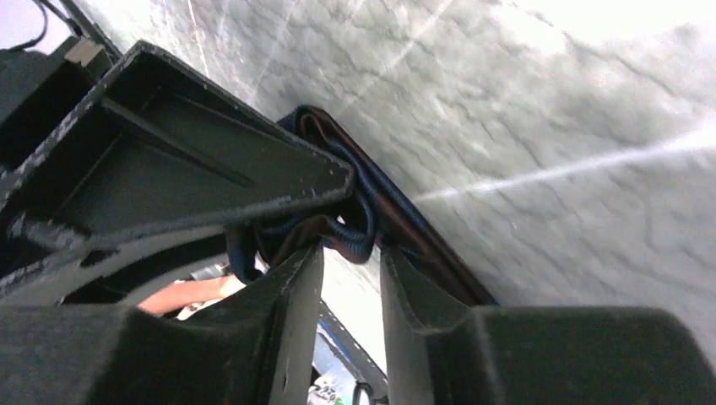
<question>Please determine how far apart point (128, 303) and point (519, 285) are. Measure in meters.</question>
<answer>0.140 meters</answer>
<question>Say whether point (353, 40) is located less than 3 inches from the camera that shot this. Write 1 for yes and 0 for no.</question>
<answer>0</answer>
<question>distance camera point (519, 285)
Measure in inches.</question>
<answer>4.3 inches</answer>
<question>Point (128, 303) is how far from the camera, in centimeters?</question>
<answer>13.9 centimeters</answer>
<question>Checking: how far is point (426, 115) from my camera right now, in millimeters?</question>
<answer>97 millimeters</answer>
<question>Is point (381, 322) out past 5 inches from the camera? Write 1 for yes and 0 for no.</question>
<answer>1</answer>
